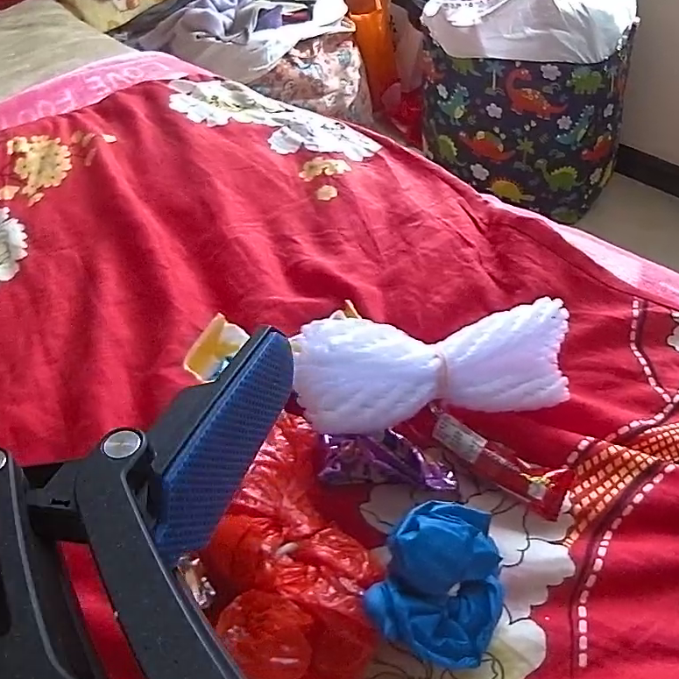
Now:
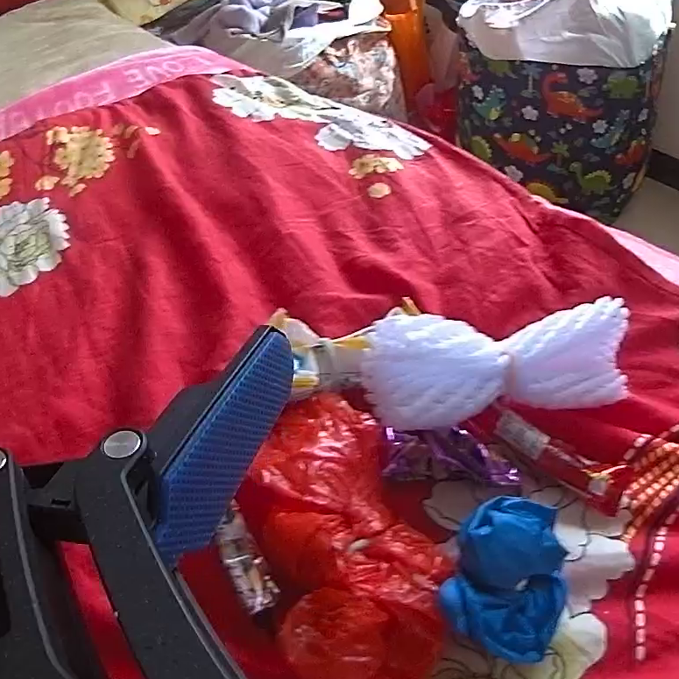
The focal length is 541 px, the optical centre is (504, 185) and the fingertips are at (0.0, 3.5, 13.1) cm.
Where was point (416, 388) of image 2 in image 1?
[343, 392]
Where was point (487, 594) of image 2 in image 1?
[417, 599]
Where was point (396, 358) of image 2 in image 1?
[322, 363]
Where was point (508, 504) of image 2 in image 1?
[438, 509]
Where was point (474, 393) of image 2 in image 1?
[405, 397]
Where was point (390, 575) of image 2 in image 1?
[316, 578]
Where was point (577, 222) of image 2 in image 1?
[524, 221]
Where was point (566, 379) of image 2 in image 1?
[505, 382]
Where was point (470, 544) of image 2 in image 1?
[397, 549]
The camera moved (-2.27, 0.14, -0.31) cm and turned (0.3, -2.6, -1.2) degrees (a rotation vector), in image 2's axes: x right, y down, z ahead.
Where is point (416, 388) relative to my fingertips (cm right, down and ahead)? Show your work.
Match in image 1: (343, 392)
Lens distortion: too large to triangulate
Depth by eye ≈ 21.0 cm
Right of the camera ≈ -3.6 cm
Down from the camera ≈ 8.4 cm
Offset = (right, down, depth) - fingertips = (-3.6, 8.4, 21.0) - (0.0, 3.5, 13.1) = (-3.6, 4.9, 7.9) cm
Between the fingers? no
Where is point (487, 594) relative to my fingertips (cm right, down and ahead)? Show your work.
Match in image 1: (417, 599)
Lens distortion: too large to triangulate
Depth by eye ≈ 16.0 cm
Right of the camera ≈ -0.6 cm
Down from the camera ≈ 15.3 cm
Offset = (right, down, depth) - fingertips = (-0.6, 15.3, 16.0) - (0.0, 3.5, 13.1) = (-0.6, 11.8, 2.9) cm
Between the fingers? no
